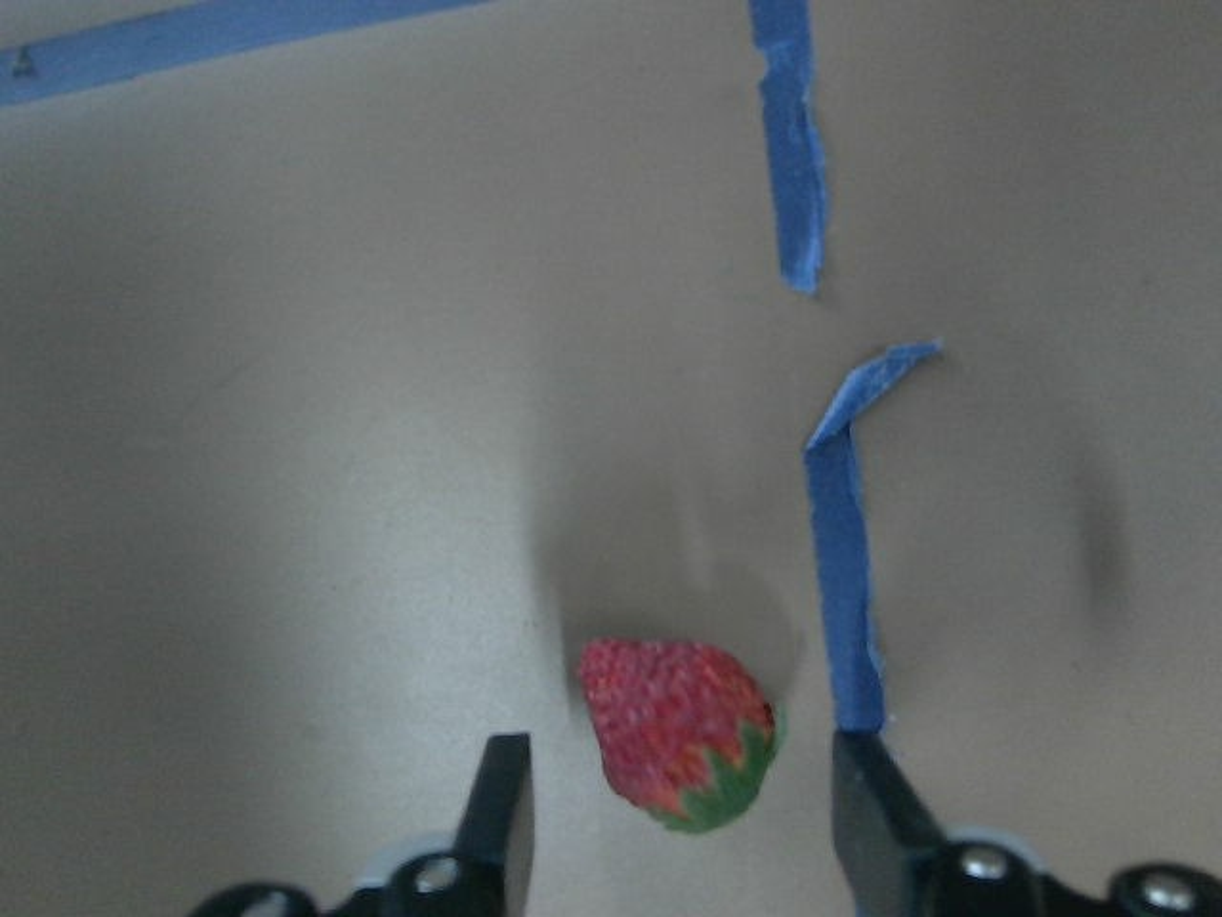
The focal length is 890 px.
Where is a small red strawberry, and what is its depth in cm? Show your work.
Pixel: (684, 725)
Endpoints: (662, 642), (712, 828)
Apparent span = sqrt((712 - 662)^2 + (828 - 642)^2) = 193 px
True span: about 3.3 cm
Distance = focal length * true span / apparent span = 890 * 3.3 / 193 = 15.2 cm
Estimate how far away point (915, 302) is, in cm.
15.8
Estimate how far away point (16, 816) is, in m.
0.186
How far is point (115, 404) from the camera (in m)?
0.172
